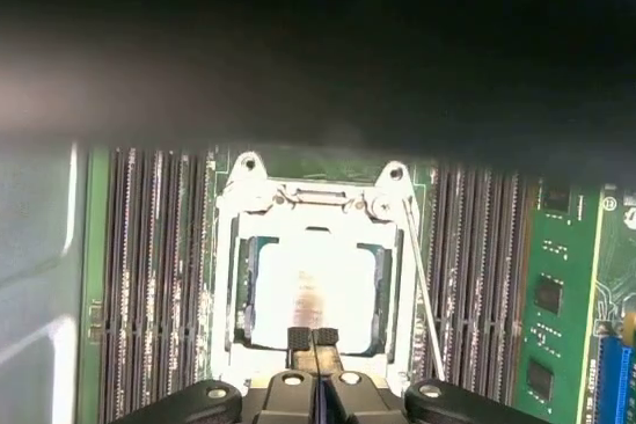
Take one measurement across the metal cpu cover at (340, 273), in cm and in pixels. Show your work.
True size ~ 7.5 cm
Edge pixels: (216, 268), (415, 276)
Size in the image = sqrt((415 - 216)**2 + (276 - 268)**2) = 199 px
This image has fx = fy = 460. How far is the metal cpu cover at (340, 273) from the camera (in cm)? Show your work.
Distance from the camera = focal length * true size / size in the image = 460 * 7.5 / 199 = 17.3 cm
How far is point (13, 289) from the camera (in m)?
0.140
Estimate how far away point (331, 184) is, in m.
0.171
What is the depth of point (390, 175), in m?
0.173
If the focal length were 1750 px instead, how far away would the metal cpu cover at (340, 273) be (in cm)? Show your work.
Distance from the camera = focal length * true size / size in the image = 1750 * 7.5 / 199 = 66.0 cm
